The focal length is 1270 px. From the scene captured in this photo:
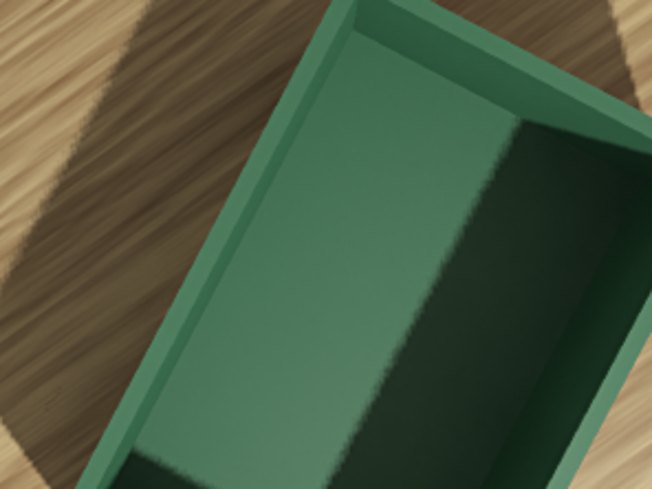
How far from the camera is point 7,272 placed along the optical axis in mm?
333

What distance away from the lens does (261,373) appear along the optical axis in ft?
1.087

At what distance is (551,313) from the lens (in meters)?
0.332

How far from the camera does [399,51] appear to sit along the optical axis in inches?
12.87

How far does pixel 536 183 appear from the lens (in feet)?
1.087

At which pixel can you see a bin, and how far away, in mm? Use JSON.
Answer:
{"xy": [379, 375], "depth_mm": 332}

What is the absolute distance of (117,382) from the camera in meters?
0.334

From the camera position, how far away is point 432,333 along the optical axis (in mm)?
332
